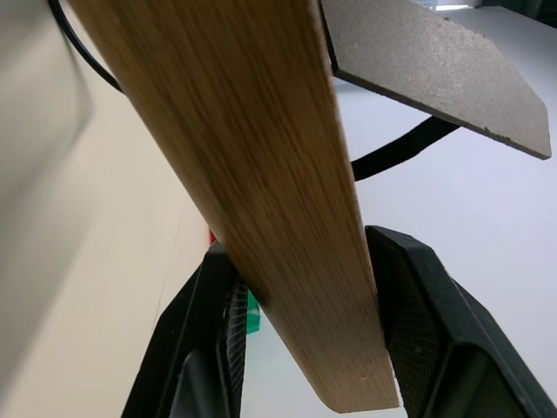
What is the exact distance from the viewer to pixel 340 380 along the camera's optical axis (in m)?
0.099

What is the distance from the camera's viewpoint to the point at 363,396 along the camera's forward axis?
0.350ft

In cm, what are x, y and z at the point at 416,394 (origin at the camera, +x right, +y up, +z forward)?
(2.8, -3.6, 6.7)

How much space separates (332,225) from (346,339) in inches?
1.42

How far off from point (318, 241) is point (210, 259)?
1.10 inches

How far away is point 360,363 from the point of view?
90 millimetres

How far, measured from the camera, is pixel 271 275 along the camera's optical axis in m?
0.067

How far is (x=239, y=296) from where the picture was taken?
0.252 ft

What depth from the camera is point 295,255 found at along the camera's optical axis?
6.4cm

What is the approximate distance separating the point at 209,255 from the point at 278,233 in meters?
0.026

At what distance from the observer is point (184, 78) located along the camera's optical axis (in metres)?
0.051

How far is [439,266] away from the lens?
0.073m

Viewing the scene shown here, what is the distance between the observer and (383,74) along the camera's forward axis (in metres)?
0.063

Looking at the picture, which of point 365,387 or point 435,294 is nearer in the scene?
point 435,294

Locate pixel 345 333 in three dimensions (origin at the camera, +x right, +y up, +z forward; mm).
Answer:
(17, -29, 80)

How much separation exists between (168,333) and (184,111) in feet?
0.126

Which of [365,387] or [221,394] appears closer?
[221,394]

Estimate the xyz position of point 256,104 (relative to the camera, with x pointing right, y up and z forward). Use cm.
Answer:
(-0.3, 1.6, 5.1)

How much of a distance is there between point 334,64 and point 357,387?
0.297 feet

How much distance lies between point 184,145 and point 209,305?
30mm

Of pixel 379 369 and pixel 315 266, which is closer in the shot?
pixel 315 266
